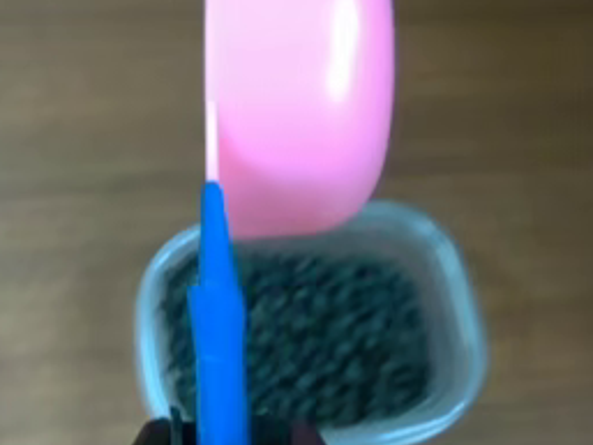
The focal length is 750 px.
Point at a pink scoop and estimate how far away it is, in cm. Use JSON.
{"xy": [301, 54], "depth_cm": 12.7}
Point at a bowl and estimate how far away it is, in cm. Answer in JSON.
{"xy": [388, 231], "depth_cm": 38.7}
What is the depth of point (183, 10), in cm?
51.9
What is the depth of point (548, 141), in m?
0.489
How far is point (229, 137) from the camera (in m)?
0.128
